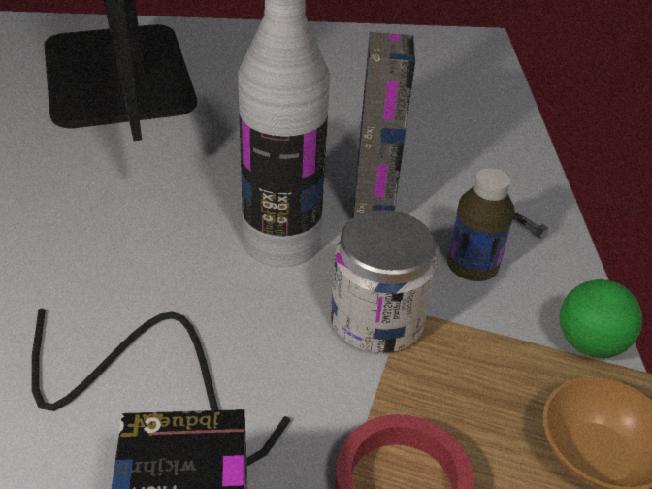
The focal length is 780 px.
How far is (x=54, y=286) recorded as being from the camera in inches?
27.92

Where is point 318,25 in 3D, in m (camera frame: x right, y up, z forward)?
(-0.010, 0.312, 1.110)

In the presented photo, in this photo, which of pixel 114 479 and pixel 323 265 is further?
pixel 323 265

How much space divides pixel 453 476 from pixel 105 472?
0.256m

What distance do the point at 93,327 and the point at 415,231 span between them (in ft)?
0.949

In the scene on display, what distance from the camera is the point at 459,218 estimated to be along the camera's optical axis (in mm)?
711

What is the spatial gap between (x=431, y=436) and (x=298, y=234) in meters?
0.230

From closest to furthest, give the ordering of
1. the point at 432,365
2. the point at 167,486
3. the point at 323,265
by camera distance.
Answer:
the point at 167,486 → the point at 432,365 → the point at 323,265

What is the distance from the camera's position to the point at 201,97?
3.136 ft

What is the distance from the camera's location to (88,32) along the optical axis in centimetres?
104.3

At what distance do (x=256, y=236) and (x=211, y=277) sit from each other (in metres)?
0.057

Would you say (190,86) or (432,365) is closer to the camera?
(432,365)

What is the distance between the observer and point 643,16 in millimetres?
2572

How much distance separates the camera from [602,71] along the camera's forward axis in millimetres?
2284

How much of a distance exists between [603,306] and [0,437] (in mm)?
484

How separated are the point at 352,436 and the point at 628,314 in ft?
0.813

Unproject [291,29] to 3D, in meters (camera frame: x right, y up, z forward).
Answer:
(-0.026, 0.165, 0.600)

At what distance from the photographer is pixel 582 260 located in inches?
30.27

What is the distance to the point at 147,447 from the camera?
453 mm

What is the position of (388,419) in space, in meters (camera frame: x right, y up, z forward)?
(0.047, -0.132, 0.589)

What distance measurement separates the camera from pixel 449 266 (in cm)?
75.1

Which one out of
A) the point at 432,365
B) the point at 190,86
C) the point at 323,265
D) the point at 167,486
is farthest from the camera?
the point at 190,86

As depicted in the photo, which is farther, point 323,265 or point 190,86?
point 190,86
